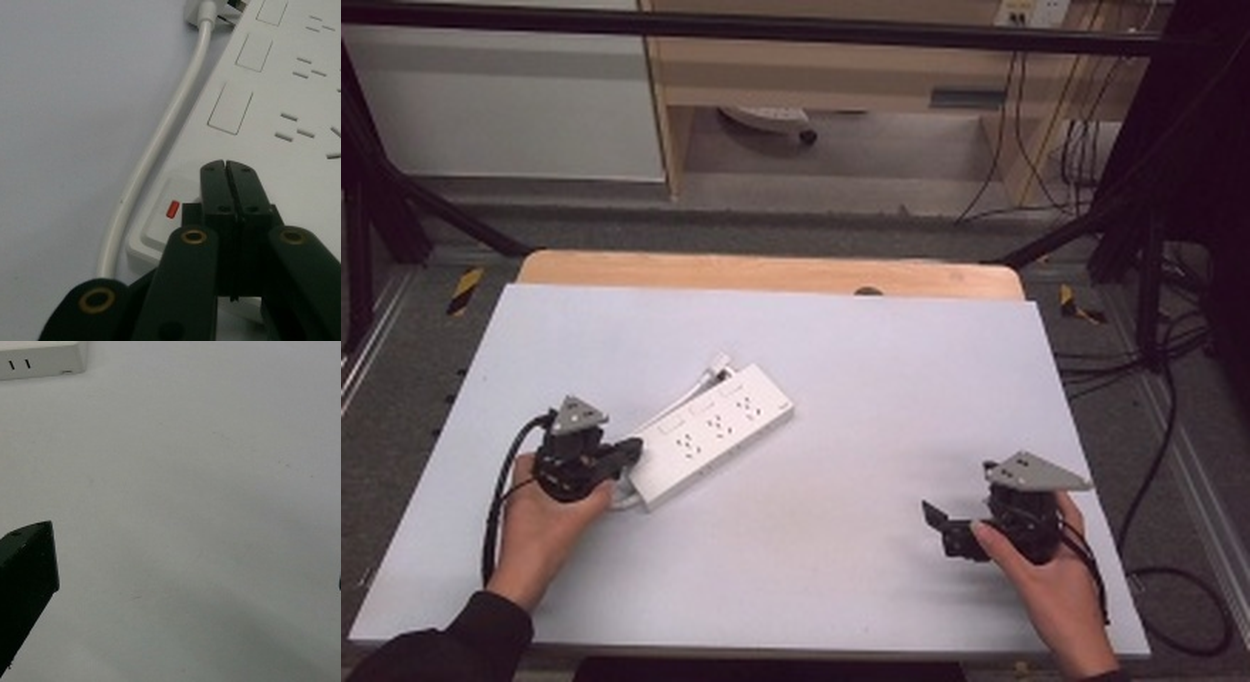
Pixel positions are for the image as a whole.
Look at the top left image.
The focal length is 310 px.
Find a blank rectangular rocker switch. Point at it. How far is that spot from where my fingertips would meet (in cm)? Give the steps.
Where the fingertips would meet: at (219, 191), depth ≈ 11.4 cm
Blank rectangular rocker switch: at (230, 108), depth ≈ 14.0 cm
Forward = object depth - fingertip depth = 14.0 - 11.4 = 2.6 cm
Right of the fingertips ≈ 0.7 cm
Down from the fingertips ≈ -3.6 cm
Total distance = √(forward² + right² + down²) = √(2.6² + 0.7² + (-3.6)²) = 4.5 cm
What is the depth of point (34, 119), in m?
0.16
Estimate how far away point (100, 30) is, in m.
0.20
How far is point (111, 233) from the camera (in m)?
0.12
